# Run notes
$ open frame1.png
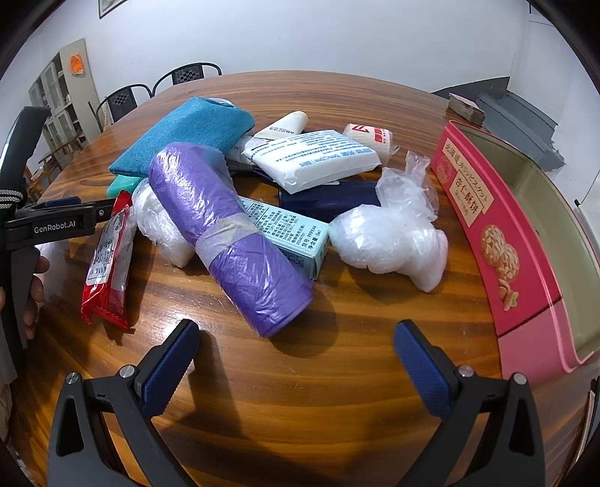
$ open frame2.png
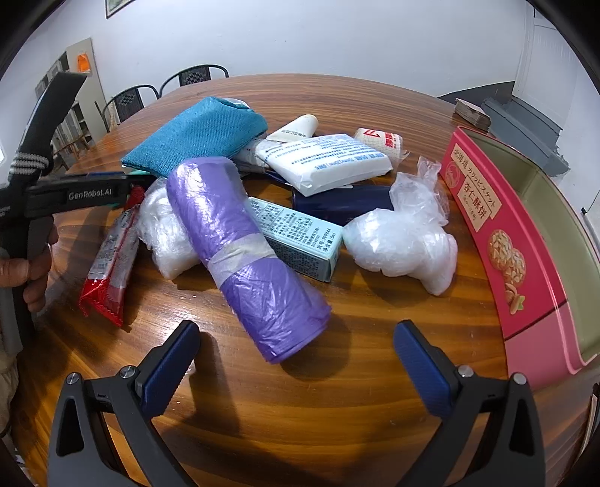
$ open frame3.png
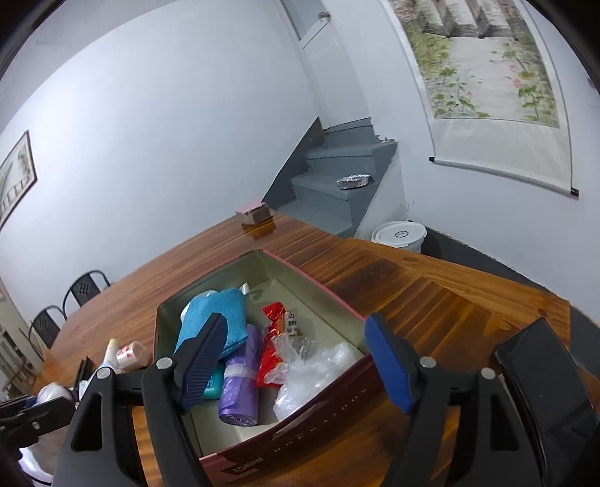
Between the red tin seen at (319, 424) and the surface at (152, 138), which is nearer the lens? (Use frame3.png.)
The red tin seen at (319, 424) sits closer.
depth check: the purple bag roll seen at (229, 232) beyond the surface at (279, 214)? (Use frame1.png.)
no
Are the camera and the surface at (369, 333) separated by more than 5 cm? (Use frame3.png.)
yes
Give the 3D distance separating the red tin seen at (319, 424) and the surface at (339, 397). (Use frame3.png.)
Roughly 2.7 cm.
